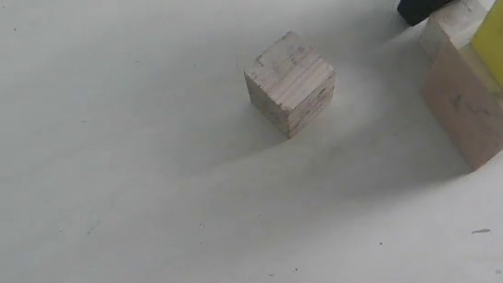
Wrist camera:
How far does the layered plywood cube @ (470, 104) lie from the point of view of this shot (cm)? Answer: Its depth is about 32.2 centimeters.
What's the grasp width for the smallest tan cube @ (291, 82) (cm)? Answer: Just about 6.5 centimeters.
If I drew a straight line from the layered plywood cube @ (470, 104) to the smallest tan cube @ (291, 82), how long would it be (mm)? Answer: Somewhere around 127 millimeters.
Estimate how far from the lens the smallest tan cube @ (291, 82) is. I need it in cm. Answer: 33.7 centimeters from the camera.
